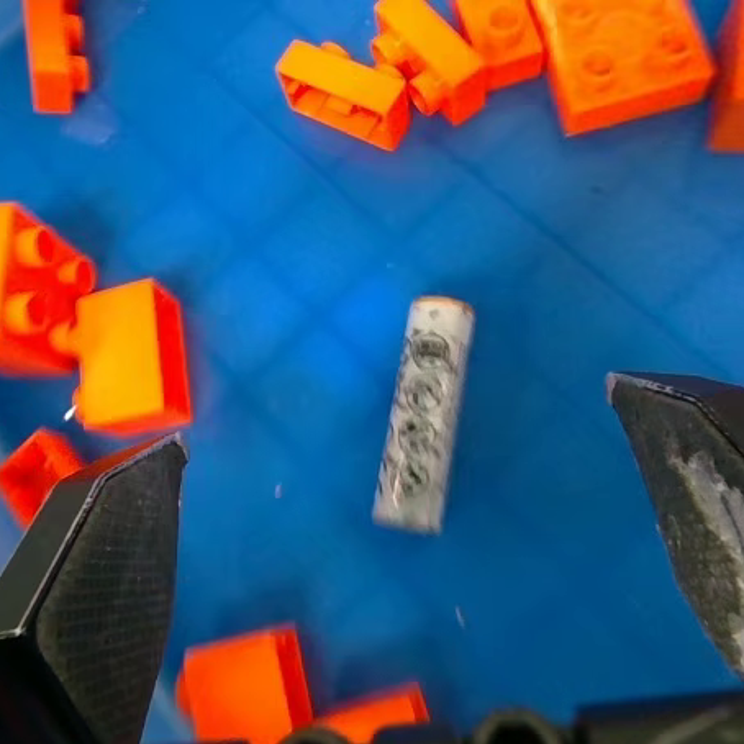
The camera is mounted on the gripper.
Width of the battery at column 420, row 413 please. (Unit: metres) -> 0.013 m
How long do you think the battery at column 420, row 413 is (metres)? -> 0.048 m
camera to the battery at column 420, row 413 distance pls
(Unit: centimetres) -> 13.0 cm
